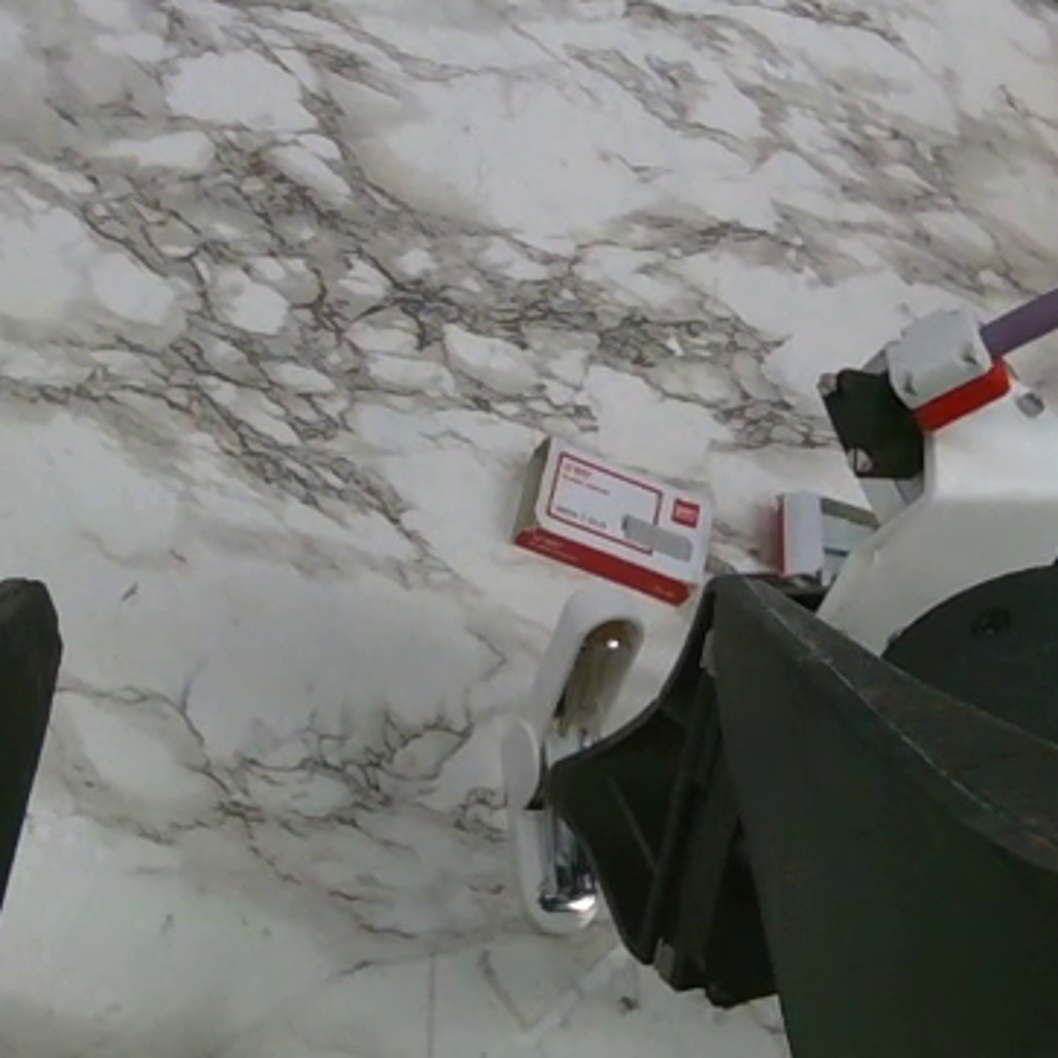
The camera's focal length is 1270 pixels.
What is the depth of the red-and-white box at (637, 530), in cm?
47.0
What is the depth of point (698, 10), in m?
0.605
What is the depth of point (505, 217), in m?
0.515
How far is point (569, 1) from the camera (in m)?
0.579
